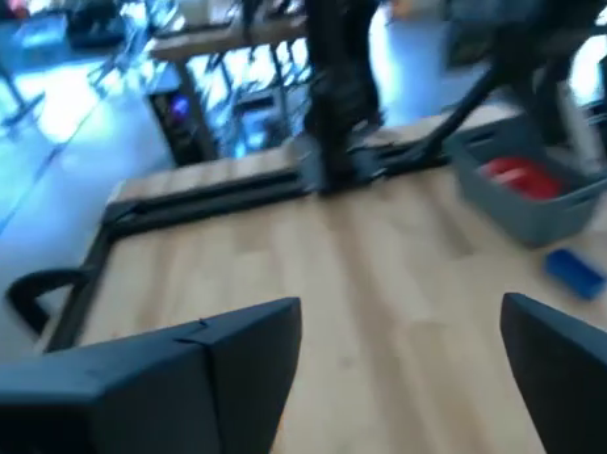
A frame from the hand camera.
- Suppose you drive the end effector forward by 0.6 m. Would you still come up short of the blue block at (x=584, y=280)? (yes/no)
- No
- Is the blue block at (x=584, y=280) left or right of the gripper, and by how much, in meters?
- 0.232 m right
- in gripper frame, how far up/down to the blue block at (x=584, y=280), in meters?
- 0.144 m down
